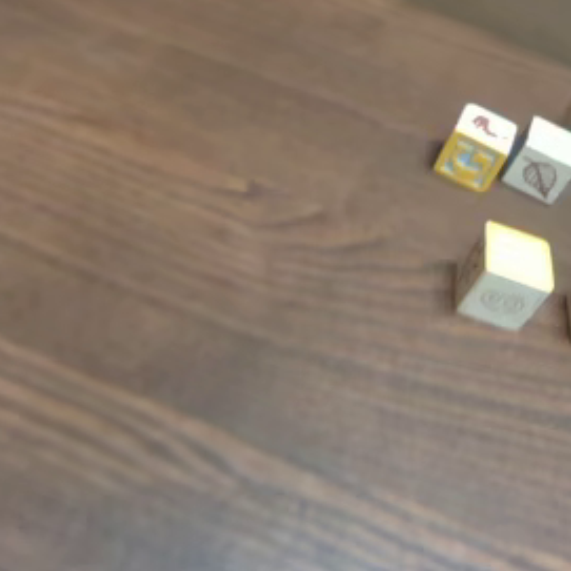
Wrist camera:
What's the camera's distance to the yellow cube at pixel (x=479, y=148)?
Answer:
14.0 inches
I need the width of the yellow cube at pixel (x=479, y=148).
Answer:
1.2 inches
